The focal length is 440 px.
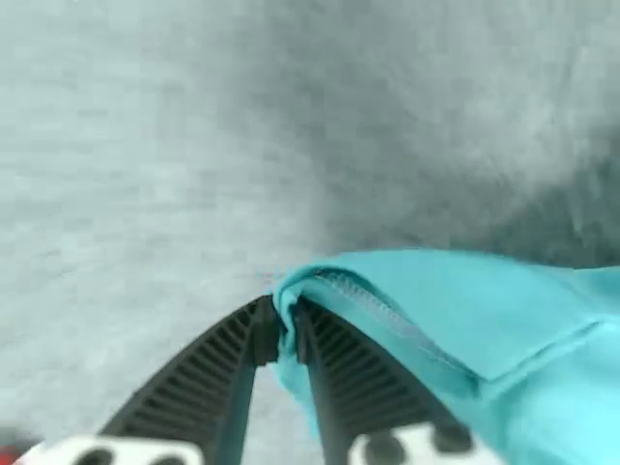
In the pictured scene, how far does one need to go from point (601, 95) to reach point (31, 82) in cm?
24.3

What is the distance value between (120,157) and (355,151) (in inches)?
4.16

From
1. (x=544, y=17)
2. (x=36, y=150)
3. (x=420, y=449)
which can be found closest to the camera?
(x=420, y=449)

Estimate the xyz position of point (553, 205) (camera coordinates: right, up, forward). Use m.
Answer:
(0.107, 0.012, 0.191)

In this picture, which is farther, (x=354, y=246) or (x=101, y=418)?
(x=101, y=418)

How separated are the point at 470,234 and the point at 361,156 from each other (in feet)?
0.199

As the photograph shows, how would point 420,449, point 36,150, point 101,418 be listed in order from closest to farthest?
point 420,449 → point 36,150 → point 101,418

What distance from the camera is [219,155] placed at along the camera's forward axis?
0.195 m

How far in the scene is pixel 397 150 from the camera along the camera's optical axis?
0.191 metres

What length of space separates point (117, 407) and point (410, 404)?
193 mm

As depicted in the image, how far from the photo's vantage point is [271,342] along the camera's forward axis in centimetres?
12.1

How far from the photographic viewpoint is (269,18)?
180 millimetres

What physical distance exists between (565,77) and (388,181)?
0.268 ft

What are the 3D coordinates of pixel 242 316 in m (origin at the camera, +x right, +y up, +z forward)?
(-0.018, -0.023, 0.121)

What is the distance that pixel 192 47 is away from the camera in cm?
18.5

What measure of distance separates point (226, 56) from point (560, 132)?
14.4 centimetres

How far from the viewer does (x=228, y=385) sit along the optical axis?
9.4 centimetres

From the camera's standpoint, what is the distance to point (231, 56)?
18.5cm

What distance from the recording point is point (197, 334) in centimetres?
21.6

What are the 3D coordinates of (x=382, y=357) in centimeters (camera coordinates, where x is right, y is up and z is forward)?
(1.7, -2.9, 10.2)

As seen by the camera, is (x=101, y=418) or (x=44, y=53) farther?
(x=101, y=418)

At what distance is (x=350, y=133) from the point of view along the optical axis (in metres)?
0.190

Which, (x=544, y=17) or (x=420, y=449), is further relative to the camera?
(x=544, y=17)
